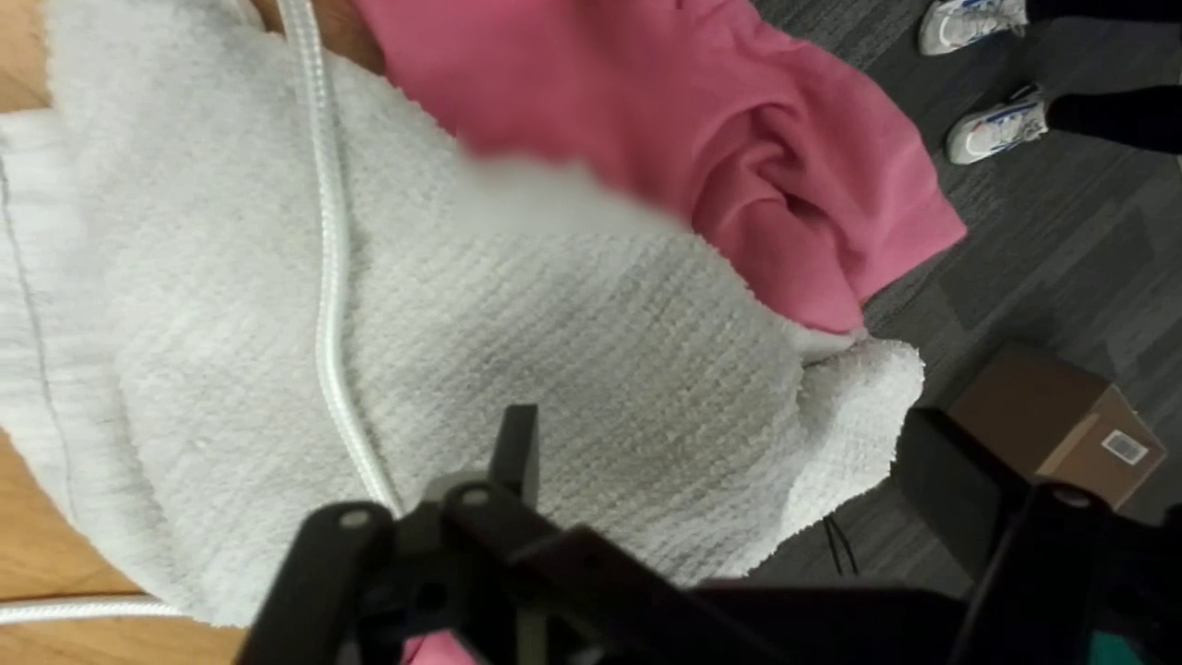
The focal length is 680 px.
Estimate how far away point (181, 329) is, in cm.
18.1
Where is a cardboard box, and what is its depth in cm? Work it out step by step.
Position in the image: (1048, 414)
Endpoints: (988, 365), (1137, 488)
Size in pixels = √((1137 − 988)² + (488 − 365)²) = 193 px
Real size ≈ 43.5 cm
Depth = focal length × real size / size in pixels = 680 × 43.5 / 193 = 153.3 cm
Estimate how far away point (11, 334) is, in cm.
18.6
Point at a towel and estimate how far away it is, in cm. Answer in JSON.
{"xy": [539, 294], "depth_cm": 16.9}
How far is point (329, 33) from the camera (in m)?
0.189
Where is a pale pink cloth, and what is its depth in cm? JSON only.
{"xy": [716, 116], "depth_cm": 18.0}
